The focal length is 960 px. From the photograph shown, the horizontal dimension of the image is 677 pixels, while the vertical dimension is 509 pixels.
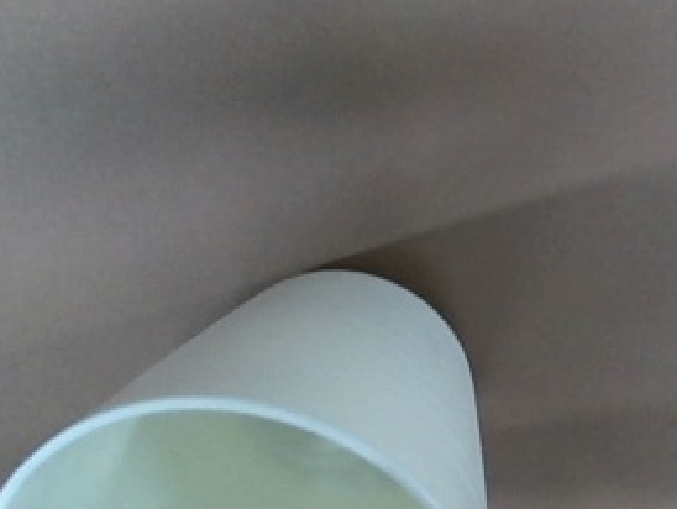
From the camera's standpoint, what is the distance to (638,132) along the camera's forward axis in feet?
0.61

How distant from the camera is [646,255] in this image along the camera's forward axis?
193 mm

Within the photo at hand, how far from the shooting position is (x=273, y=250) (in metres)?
0.21

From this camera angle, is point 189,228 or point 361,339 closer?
point 361,339

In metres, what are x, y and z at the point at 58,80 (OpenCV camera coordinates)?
(-0.056, -0.036, 0.208)

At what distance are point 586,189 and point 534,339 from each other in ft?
0.12

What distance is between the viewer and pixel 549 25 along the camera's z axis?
18.3 centimetres

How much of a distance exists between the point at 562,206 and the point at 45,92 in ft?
0.36

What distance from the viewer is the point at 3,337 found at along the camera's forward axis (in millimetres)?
229

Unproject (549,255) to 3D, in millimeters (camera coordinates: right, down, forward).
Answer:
(44, 0, 197)

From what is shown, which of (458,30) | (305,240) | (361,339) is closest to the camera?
(361,339)

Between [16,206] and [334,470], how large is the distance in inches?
3.49

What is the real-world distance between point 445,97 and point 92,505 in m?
0.10

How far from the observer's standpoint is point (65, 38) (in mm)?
205

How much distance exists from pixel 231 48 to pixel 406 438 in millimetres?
96

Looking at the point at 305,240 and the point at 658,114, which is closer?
the point at 658,114

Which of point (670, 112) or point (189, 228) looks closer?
point (670, 112)

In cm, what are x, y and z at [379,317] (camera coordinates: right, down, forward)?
(0.8, 1.2, 17.9)

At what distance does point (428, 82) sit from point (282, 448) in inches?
3.43

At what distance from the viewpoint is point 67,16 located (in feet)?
0.67

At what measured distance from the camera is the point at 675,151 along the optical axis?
18.5 cm

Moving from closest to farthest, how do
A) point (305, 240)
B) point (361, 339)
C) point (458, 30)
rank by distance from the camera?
point (361, 339)
point (458, 30)
point (305, 240)

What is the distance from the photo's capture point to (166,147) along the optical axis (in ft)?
0.68
